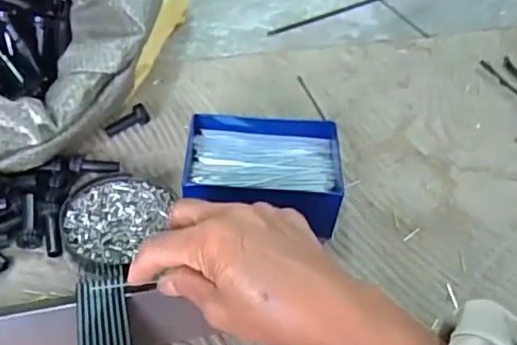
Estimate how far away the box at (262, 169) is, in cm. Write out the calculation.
Endpoints: (182, 178), (343, 179)
Actual span ≈ 11.8 cm
Apparent span = √((343 - 182)² + (179 - 178)²) = 161 px
Focal length ≈ 560 px
Depth = focal length × actual span / apparent span = 560 × 11.8 / 161 = 41.0 cm
